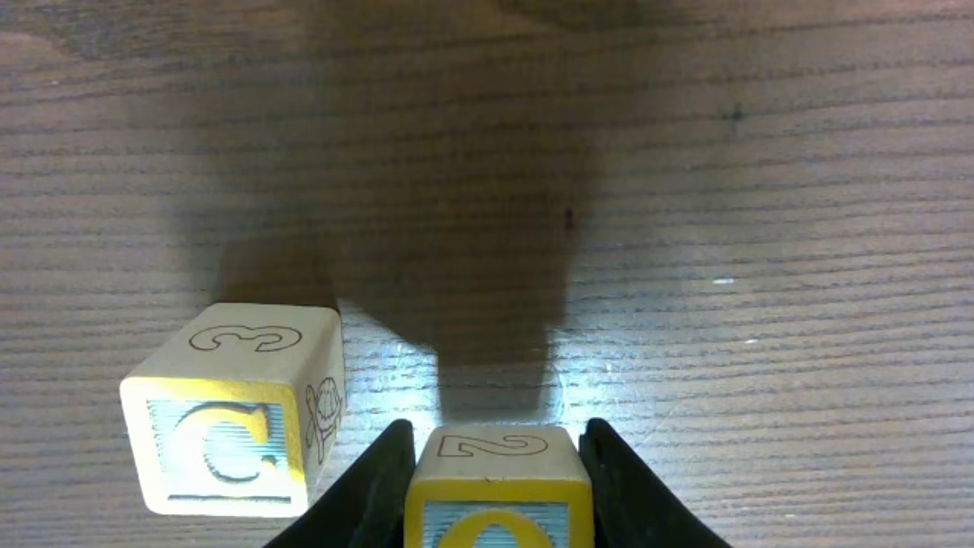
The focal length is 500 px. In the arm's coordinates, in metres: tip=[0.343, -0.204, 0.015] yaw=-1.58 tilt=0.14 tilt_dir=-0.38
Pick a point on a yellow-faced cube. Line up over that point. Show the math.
Yellow-faced cube: at (498, 495)
Where the gripper would land: (481, 384)
Gap right in the picture ≈ 0.001 m
Gap up in the picture ≈ 0.008 m, after correcting for the viewing angle (in raw pixels, the point is below the landing spot)
Picture right, in the arm's axes = (cos(yaw), sin(yaw)) = (cos(-1.58), sin(-1.58)) = (-0.009, -1.000)
Picture up, in the arm's axes = (-sin(yaw), cos(yaw)) = (1.000, -0.009)
Move = gap right × picture right + gap up × picture up = 0.001 × (-0.009, -1.000) + 0.008 × (1.000, -0.009) = (0.008, -0.001) m
Goal = tip + move = (0.343, -0.204) + (0.008, -0.001) = (0.351, -0.205) m
Distance to move = √(0.008² + (-0.001)²) = 0.008 m
Lined up already (within 0.02 m)? 0.008 < 0.02, so yes
